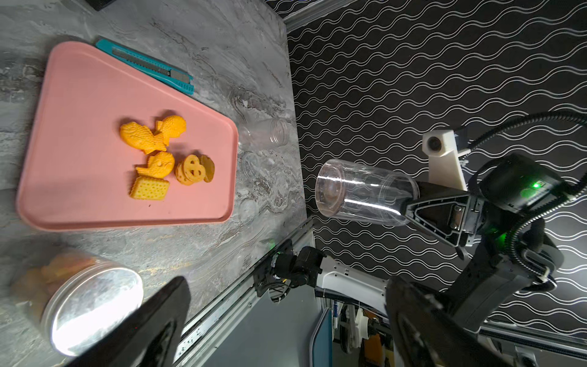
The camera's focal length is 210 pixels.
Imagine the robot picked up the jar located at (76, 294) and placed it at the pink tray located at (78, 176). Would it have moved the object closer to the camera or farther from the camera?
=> Farther
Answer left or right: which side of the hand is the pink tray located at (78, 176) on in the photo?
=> Left
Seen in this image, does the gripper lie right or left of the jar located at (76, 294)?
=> Right
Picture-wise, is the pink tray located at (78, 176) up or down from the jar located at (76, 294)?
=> Up
